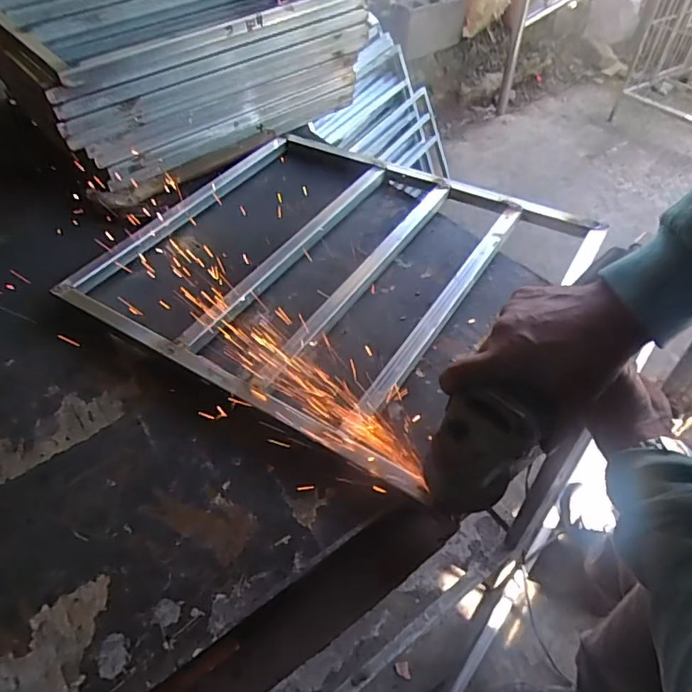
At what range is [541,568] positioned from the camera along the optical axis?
114.7 centimetres

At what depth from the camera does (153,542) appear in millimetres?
454

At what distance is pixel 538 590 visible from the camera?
112.2 cm

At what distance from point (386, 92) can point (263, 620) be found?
187.3 centimetres

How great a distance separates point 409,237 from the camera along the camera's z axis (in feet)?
2.352

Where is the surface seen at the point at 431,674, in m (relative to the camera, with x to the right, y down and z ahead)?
(0.172, 0.659, 1.041)

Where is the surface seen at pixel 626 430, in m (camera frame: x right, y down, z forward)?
(0.240, 0.073, 0.445)

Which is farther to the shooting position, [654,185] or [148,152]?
[654,185]

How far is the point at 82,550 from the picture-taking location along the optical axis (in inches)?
17.73

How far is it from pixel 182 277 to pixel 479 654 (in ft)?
3.013

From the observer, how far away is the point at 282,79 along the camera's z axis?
879 millimetres

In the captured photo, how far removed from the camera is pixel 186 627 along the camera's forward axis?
0.407 metres

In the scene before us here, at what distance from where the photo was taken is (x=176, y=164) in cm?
84.7

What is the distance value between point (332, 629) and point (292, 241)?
473mm

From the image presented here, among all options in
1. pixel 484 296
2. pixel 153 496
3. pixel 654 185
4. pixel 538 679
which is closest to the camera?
pixel 153 496

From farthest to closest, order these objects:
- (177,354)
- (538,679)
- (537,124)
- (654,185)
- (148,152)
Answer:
(537,124)
(654,185)
(538,679)
(148,152)
(177,354)

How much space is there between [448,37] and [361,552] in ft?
8.657

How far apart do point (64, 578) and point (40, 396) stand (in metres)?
0.220

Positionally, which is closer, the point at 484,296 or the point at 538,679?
the point at 484,296

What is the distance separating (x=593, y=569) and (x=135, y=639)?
91.2 centimetres

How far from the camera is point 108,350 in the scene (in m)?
0.605

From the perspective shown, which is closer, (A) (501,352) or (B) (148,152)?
(A) (501,352)

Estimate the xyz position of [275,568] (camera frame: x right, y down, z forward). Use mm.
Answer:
(-59, 187, 436)
